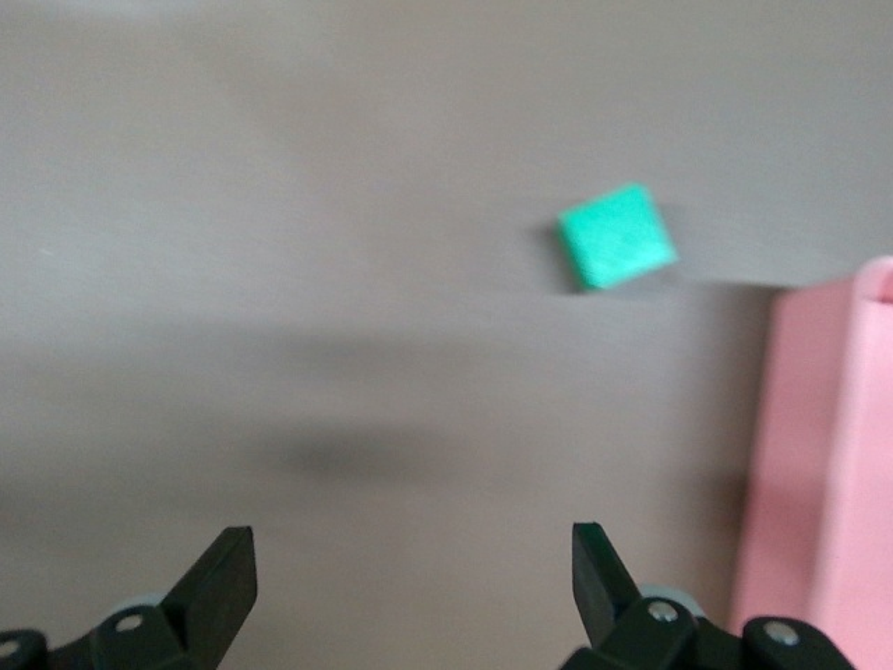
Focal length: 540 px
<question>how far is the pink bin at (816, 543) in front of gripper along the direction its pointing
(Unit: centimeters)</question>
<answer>about 10.1cm</answer>
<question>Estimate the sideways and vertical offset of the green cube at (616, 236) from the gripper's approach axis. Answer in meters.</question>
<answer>0.108m right, 0.100m up</answer>
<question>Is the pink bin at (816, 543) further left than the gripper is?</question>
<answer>no</answer>
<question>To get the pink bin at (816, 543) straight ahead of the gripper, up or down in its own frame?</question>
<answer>down</answer>
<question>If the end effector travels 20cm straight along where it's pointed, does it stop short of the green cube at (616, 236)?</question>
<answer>no</answer>
